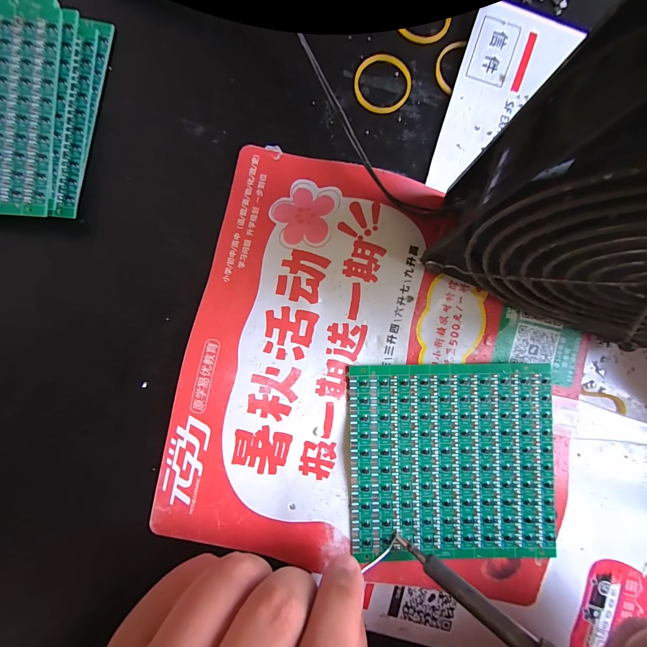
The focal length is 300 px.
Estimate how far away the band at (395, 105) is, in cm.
15.8
